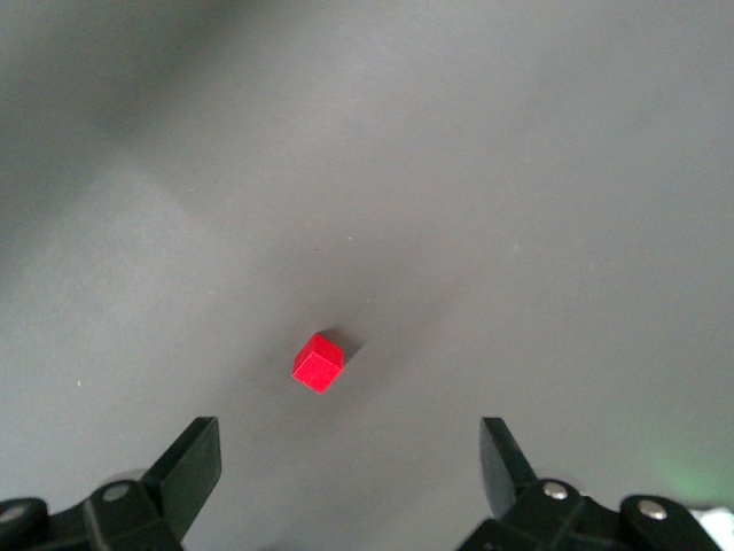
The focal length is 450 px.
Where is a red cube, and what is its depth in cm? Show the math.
Position in the image: (319, 361)
Edge pixels: (305, 384), (331, 344)
Span in the image = sqrt((331 - 305)**2 + (384 - 344)**2) = 48 px
Physical span ~ 4.6 cm
Depth = focal length * physical span / span in the image = 450 * 4.6 / 48 = 43.1 cm
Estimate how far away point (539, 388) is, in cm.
49.4
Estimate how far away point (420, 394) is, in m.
0.481
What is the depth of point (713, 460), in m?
0.554
